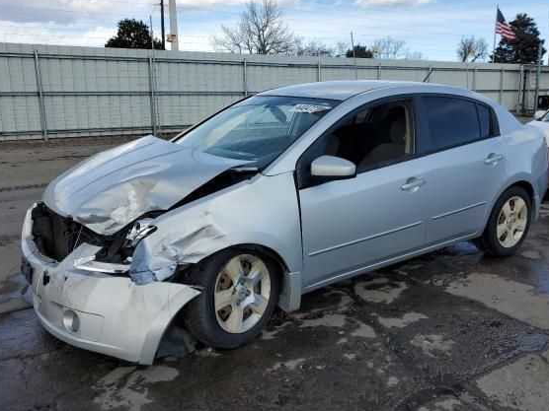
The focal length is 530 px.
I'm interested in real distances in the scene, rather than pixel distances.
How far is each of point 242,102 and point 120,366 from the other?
2.57m

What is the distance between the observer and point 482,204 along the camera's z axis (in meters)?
4.59

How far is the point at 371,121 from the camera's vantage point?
3996 millimetres

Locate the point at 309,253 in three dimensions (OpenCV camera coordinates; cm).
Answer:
(23, 32, 347)

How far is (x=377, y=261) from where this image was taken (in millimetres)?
3940

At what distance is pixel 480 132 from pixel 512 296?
145 centimetres

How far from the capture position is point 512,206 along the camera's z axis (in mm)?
4971

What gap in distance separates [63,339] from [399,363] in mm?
1941

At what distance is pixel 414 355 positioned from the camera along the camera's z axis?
3.21 meters

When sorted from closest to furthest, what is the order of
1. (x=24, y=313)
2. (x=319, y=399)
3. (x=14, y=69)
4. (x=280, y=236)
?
1. (x=319, y=399)
2. (x=280, y=236)
3. (x=24, y=313)
4. (x=14, y=69)

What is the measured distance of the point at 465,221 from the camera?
450 centimetres

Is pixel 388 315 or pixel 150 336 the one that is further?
pixel 388 315

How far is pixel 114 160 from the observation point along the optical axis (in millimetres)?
3819

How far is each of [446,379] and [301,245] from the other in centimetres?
116

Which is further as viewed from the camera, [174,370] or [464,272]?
[464,272]

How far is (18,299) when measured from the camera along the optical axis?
4176 mm

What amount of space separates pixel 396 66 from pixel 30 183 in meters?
17.5

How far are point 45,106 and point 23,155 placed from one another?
3.42 meters

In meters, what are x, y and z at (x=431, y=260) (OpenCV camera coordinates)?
(1.51, 0.53, 5.05)

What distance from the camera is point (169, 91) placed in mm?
18657

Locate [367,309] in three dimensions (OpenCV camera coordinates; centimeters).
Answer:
(69, 77, 389)

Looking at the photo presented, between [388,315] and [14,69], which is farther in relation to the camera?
[14,69]

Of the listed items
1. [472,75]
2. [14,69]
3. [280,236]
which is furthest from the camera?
[472,75]
